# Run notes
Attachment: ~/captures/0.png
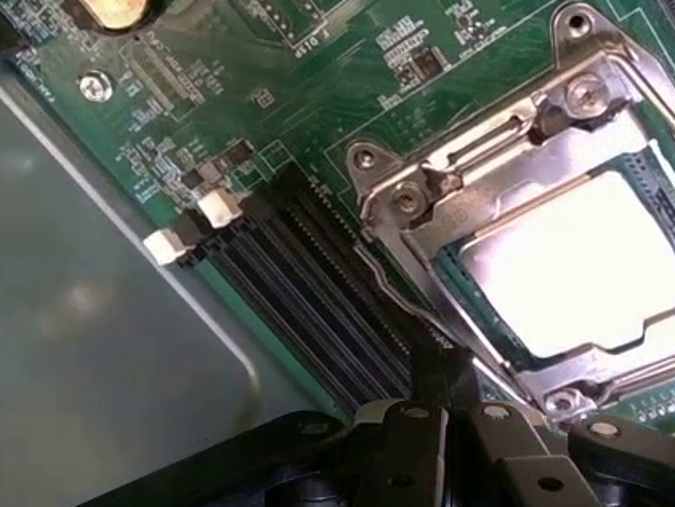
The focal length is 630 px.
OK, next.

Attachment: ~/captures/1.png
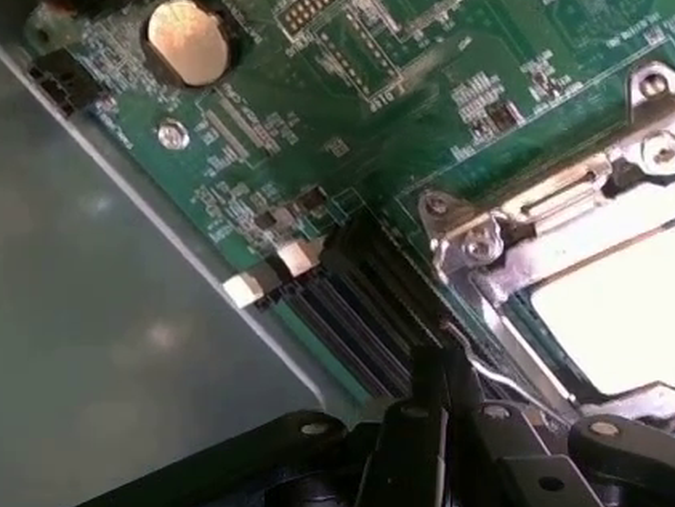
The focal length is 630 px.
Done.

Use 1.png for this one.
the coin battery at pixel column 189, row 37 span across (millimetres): 21
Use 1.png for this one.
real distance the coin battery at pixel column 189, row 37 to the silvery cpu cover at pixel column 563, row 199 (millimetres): 91
